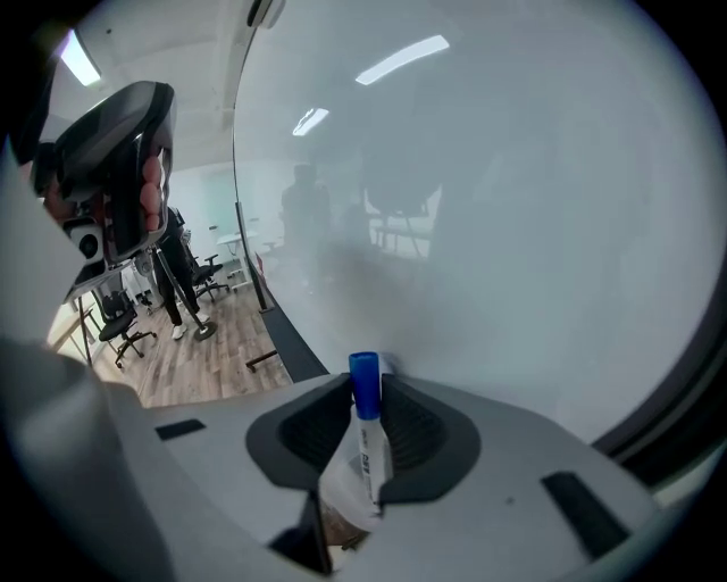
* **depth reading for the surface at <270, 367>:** 1235 millimetres.
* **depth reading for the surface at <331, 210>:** 124 millimetres.
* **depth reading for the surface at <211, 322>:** 1822 millimetres.
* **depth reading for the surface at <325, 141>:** 102 millimetres.
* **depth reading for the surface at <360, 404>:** 103 millimetres.
